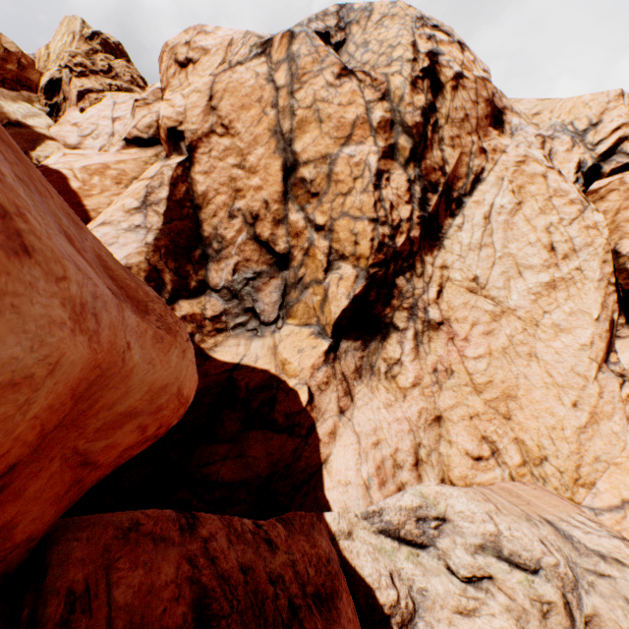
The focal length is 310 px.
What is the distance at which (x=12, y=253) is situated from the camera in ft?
6.72

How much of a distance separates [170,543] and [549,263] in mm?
19537

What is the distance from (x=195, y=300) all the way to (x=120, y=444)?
10.8 m

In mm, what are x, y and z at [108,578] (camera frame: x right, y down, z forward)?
(-3506, 4494, 5355)

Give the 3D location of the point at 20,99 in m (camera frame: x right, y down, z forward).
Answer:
(-32.11, -23.43, 34.31)

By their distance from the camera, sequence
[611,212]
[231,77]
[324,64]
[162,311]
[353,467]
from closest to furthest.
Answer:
[162,311] < [353,467] < [324,64] < [231,77] < [611,212]

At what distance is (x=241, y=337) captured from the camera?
16250mm

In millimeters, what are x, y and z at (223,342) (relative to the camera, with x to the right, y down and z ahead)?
(-4587, 1413, 15867)

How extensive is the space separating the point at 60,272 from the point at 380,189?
1384 centimetres

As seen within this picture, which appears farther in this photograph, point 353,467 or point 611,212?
point 611,212

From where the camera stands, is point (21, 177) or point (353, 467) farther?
point (353, 467)

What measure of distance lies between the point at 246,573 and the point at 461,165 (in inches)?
747

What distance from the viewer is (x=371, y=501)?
36.2 ft

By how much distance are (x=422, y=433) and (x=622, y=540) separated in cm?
628

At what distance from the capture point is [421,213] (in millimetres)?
15188

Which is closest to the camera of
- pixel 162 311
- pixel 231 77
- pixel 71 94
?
pixel 162 311

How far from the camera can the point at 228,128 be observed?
1608cm

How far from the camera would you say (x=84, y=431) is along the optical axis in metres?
4.47

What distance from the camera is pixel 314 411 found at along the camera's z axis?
490 inches

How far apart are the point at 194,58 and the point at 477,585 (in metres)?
26.8

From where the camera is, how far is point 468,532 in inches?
362

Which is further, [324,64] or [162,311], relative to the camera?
[324,64]

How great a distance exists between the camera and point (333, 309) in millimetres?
14570
